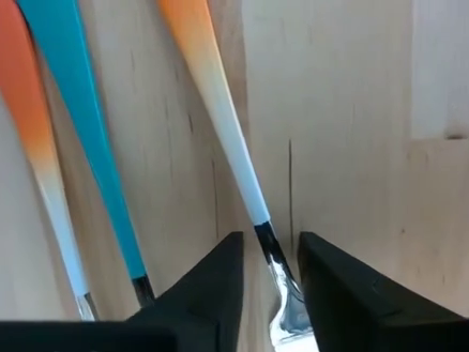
<question>Operator question: is the teal handle at <54, 21> to the gripper's left in this view?
a) Yes b) No</question>
<answer>a</answer>
<question>In the wrist camera, up or down from the end effector centerline, how far is the teal handle at <54, 21>?
a) 67 millimetres up b) 67 millimetres down</question>
<answer>a</answer>
<question>How far forward until the jaws are level with the teal handle at <54, 21>?</question>
<answer>16 millimetres</answer>
